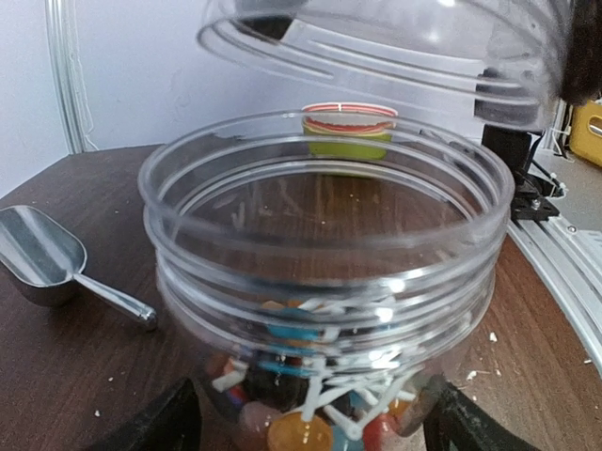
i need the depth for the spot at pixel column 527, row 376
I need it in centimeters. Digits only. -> 13.0
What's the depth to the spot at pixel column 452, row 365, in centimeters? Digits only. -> 14.3
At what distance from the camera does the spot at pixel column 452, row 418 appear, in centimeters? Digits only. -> 6.7
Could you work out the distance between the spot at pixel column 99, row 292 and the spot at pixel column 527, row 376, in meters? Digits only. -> 0.248
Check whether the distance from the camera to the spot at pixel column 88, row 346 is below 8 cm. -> no
